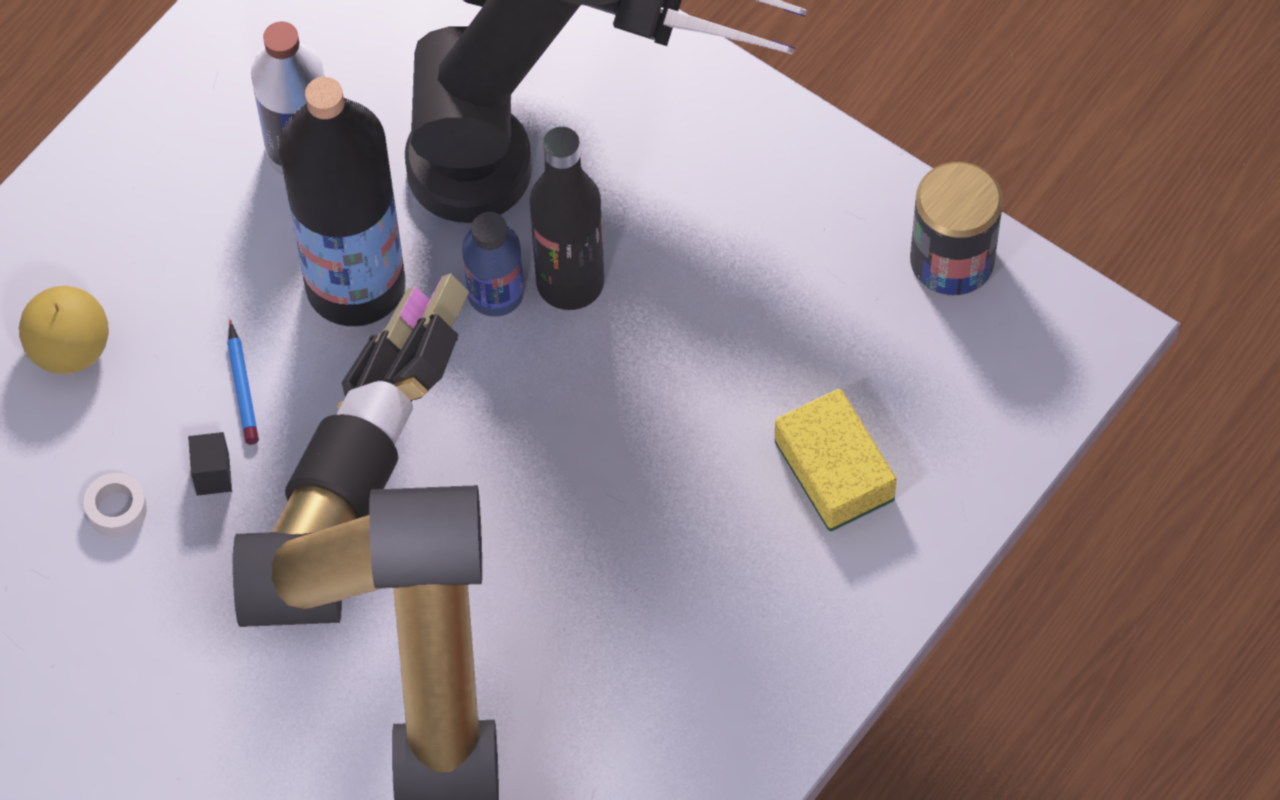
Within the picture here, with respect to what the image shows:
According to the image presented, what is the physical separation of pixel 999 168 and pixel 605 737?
1.20 meters

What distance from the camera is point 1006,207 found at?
4.12m

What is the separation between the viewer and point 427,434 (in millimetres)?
3272

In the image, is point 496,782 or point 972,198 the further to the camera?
point 972,198

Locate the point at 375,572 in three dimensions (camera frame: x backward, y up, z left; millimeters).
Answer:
(-2750, -124, 190)

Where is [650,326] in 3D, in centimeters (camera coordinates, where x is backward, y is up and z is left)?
(-331.7, 6.4, -0.9)

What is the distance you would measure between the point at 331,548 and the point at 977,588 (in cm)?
64.0

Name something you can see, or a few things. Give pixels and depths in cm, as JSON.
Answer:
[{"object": "sponge", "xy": [835, 459], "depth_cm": 321.0}, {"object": "can", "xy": [955, 228], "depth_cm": 323.1}]

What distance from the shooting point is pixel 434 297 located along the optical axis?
3089 millimetres

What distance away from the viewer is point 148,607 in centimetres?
320.1

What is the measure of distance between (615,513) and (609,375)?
132 mm

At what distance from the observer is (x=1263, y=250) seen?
4089 mm

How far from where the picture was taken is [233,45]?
11.339 ft

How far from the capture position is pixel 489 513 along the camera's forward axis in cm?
323.7

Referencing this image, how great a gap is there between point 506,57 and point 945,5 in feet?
3.84

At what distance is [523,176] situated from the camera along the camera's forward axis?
10.998 ft

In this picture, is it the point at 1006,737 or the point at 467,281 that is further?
the point at 1006,737

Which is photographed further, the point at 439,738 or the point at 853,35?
the point at 853,35
